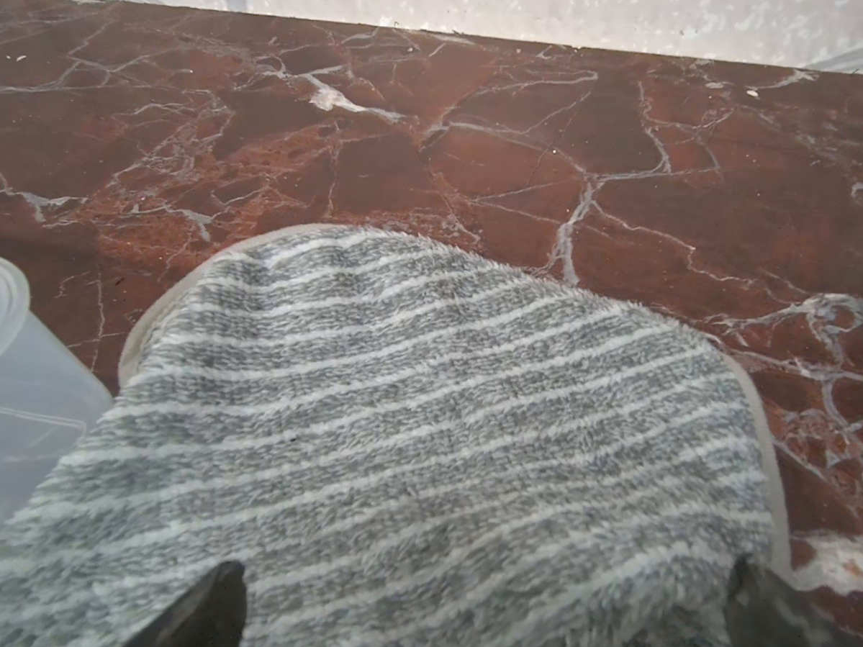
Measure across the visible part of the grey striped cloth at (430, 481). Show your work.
True span ≈ 22.3 cm
Edges: (45, 481), (772, 481)
Span in pixels = 772 - 45 = 727 px
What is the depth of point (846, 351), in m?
0.217
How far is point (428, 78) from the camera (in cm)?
34.1
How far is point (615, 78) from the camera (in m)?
0.348
